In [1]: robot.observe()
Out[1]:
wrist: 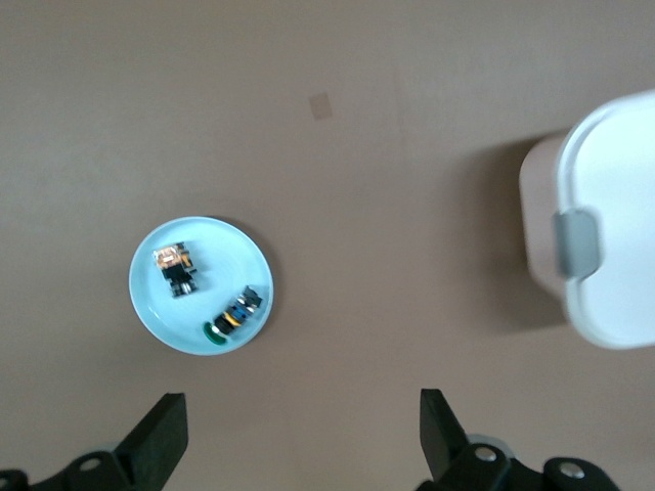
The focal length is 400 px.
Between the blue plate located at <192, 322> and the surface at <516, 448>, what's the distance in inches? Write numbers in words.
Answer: Twenty inches
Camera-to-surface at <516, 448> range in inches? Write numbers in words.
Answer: Twenty-three inches
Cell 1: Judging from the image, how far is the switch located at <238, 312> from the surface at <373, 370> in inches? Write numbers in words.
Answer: Eight inches
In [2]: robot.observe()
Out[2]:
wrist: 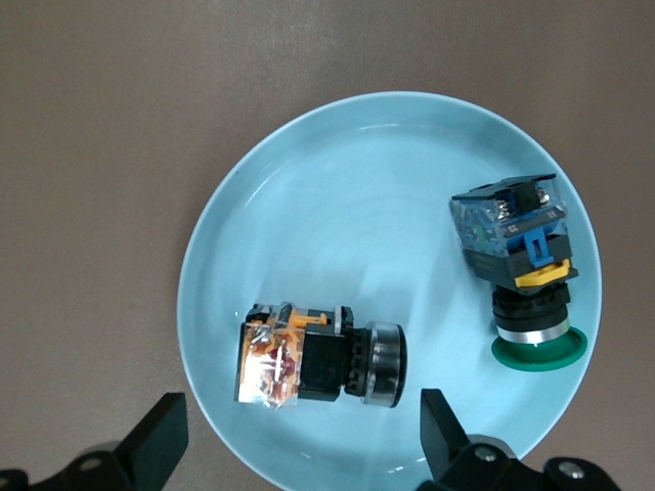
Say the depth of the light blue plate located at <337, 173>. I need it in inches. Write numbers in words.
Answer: Seven inches
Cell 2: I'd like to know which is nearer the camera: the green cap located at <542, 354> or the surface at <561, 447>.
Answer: The green cap located at <542, 354>
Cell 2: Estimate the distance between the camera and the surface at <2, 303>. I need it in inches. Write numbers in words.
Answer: Seven inches
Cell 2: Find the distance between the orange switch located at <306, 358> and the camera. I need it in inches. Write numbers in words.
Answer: Six inches
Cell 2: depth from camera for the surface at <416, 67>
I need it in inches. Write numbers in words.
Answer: Seven inches
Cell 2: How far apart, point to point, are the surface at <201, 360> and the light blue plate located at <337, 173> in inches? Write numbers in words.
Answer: Four inches
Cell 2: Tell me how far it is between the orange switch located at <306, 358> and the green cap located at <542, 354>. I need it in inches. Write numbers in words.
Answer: Four inches
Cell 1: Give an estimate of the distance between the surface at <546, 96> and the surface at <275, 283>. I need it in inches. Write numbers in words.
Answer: Sixteen inches
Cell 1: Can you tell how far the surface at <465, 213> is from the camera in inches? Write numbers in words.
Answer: Twenty inches
